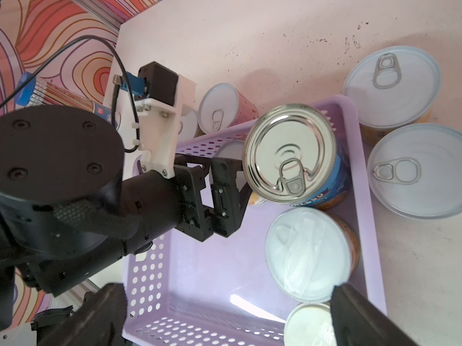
How far across, left or right, is the big blue-label can at (290, 152) from the jaws? Give it in inches. Number only. Count right as positive.
Answer: 2
Report the distance the big blue-label can at (290, 152) lies ahead of the fingertips along the gripper's heading. Give it in inches. Number only.
Answer: 5
